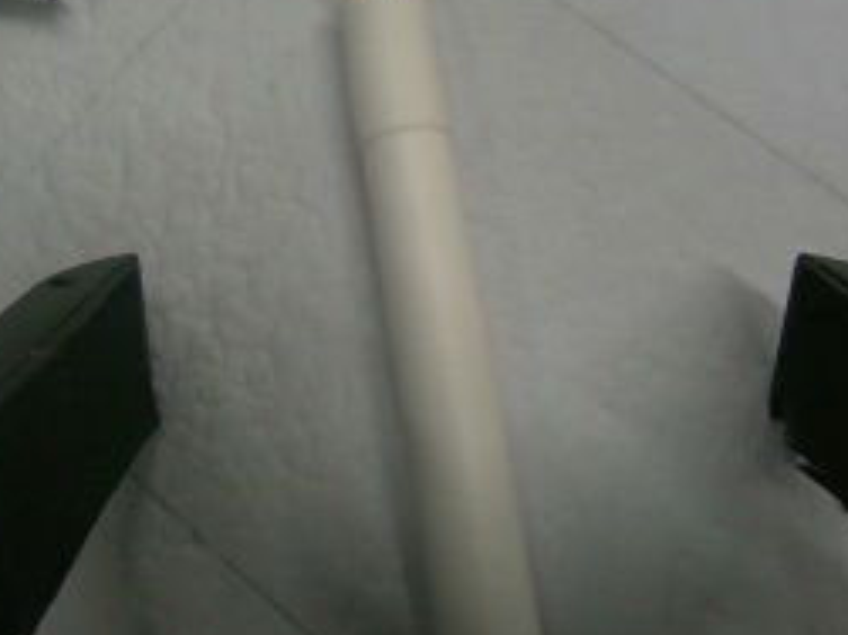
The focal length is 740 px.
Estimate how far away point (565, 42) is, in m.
0.113
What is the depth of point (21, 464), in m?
0.063
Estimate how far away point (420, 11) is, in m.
0.104
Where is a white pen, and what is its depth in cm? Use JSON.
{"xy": [430, 298], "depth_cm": 9.7}
